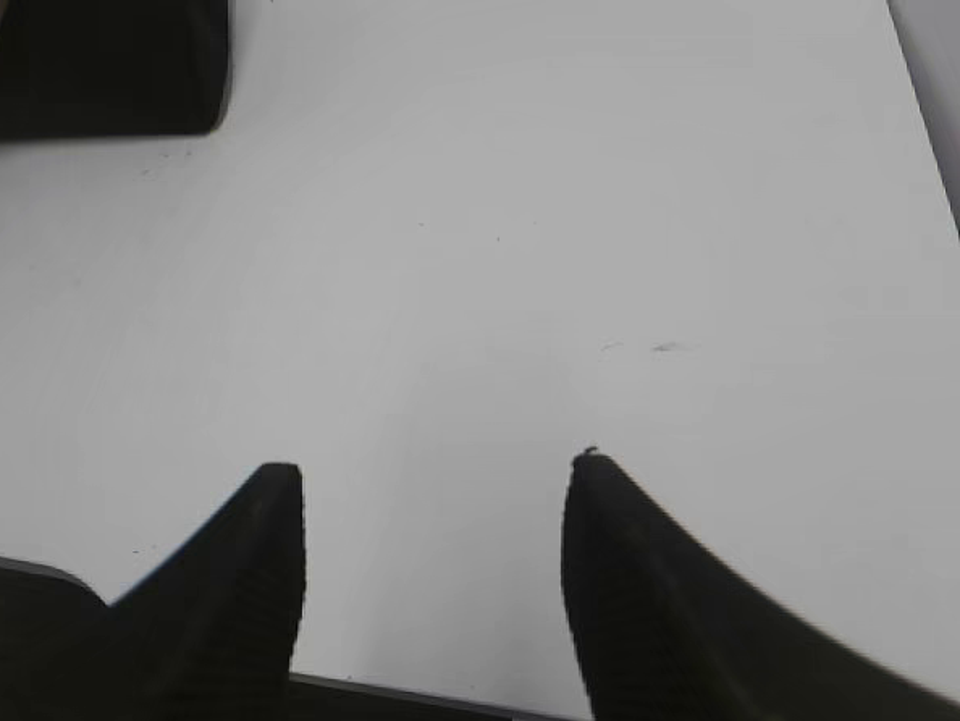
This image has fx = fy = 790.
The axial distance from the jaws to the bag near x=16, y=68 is 33.6 centimeters.
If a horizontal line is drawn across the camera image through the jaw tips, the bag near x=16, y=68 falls above it.
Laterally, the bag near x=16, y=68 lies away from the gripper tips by 20.7 centimeters left.
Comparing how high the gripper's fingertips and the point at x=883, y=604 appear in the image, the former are higher.
